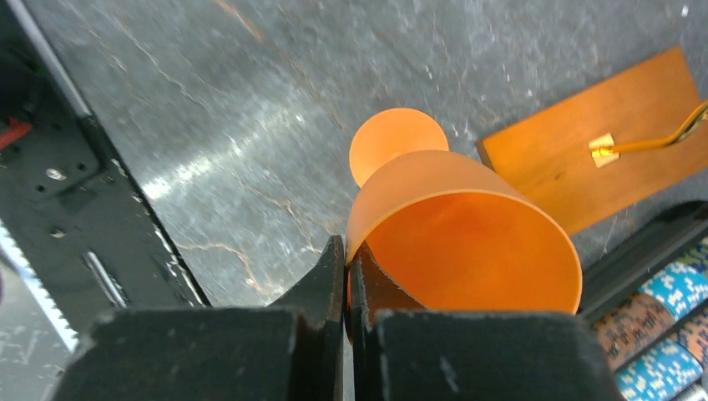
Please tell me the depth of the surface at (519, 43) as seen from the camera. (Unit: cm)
Roughly 34.9 cm.
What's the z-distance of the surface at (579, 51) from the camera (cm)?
Roughly 35.4 cm.
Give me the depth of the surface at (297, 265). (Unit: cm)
Roughly 34.7 cm.
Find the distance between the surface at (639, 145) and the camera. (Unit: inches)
Roughly 11.8 in.
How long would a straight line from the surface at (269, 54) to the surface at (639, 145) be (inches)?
Roughly 13.1 in.
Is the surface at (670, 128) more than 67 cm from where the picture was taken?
No.
